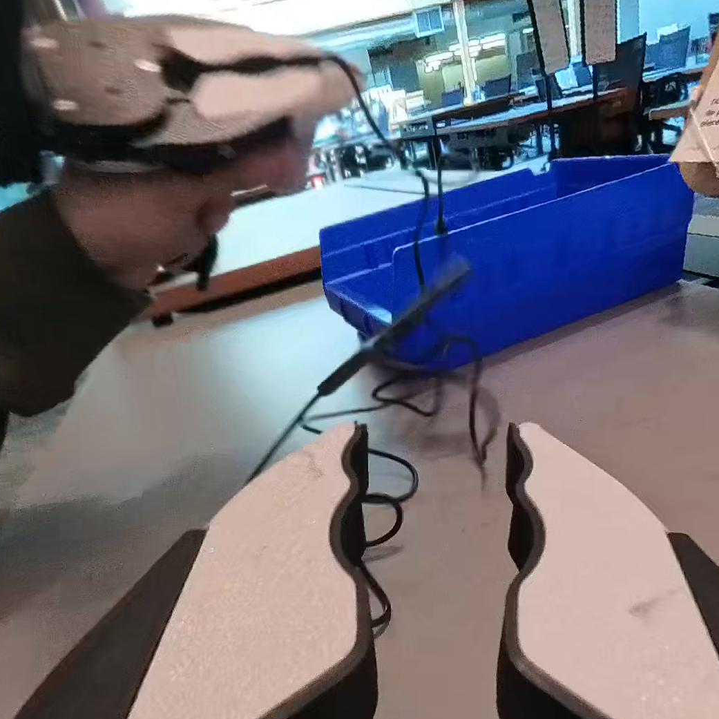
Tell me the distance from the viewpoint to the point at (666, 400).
about 317 mm
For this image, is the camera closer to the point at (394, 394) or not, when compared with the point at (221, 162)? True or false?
false
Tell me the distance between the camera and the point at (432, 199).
about 619 mm
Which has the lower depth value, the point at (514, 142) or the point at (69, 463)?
the point at (69, 463)
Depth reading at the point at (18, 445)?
about 2776 mm
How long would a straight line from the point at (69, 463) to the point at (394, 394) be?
about 271 mm
